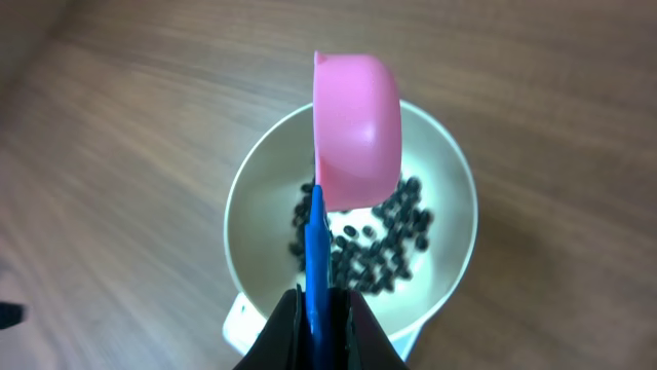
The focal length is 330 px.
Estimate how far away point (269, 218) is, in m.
0.273
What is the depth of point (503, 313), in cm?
25.1
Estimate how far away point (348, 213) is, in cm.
28.0
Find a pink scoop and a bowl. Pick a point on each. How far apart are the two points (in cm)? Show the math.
Pink scoop: at (356, 111), depth ≈ 12.5 cm
Bowl: at (277, 168), depth ≈ 27.2 cm
Offset in the image plane ≈ 5.2 cm
Depth offset = 27.2 − 12.5 = 14.7 cm
Total distance = √(offset in the image plane² + depth offset²) = √(5.2² + 14.7²) = 15.6 cm
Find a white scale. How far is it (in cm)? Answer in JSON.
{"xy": [244, 322], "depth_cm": 30.1}
